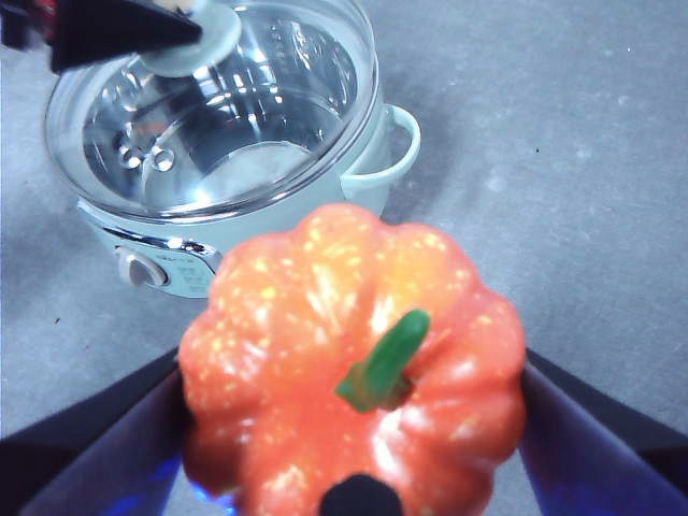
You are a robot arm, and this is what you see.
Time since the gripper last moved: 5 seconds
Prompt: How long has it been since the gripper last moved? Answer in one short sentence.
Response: It has been 5 seconds since the gripper last moved.

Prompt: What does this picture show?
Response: A shiny orange-red pumpkin with a green stem is close to the camera, with a pale green electric pot with a clear lid behind it on a grey surface.

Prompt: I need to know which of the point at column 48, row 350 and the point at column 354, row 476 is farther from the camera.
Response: point at column 48, row 350

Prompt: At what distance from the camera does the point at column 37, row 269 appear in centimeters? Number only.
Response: 45.5

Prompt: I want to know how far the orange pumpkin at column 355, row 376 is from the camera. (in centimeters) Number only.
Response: 8.3

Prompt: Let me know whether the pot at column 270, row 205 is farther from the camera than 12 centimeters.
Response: yes

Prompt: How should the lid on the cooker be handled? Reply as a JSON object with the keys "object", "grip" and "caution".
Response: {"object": "glass lid", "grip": "hold it by the knob on top", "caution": "lift it gently and set it down softly, as glass can break"}

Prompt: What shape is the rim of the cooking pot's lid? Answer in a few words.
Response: Round, like a circle

